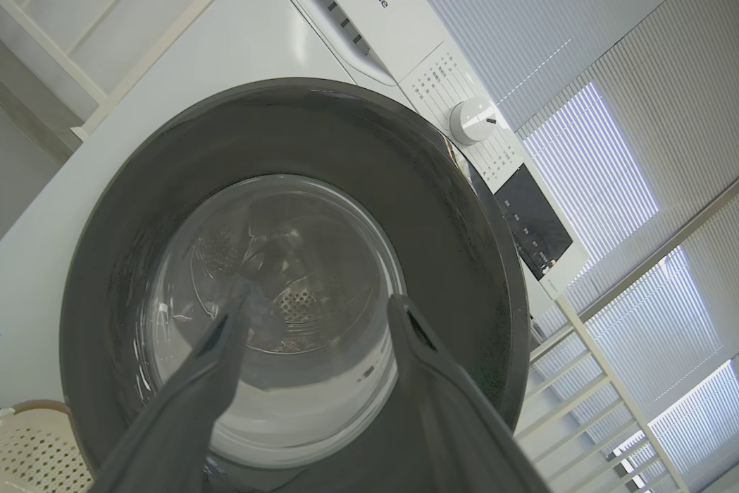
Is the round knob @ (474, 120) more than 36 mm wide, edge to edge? yes
